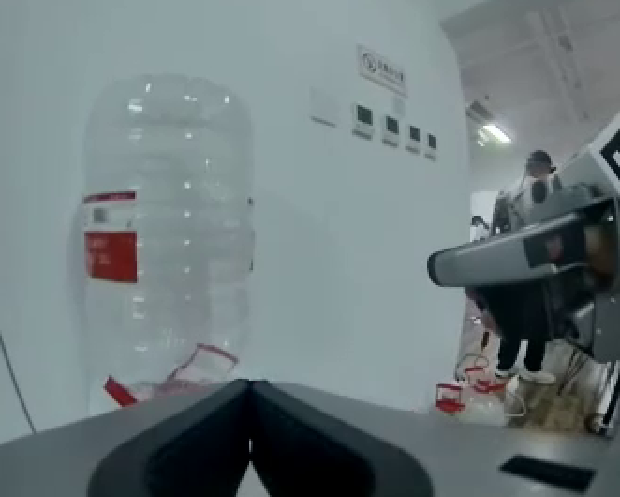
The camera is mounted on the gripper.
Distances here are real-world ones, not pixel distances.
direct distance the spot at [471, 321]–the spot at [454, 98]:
10.9 feet
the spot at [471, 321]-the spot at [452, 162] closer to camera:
the spot at [452, 162]
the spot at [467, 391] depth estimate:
3.7 feet
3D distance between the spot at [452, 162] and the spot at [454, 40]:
2.4 feet
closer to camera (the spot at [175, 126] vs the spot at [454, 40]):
the spot at [175, 126]
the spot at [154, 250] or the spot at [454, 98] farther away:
the spot at [454, 98]
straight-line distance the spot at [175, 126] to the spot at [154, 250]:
0.5 feet
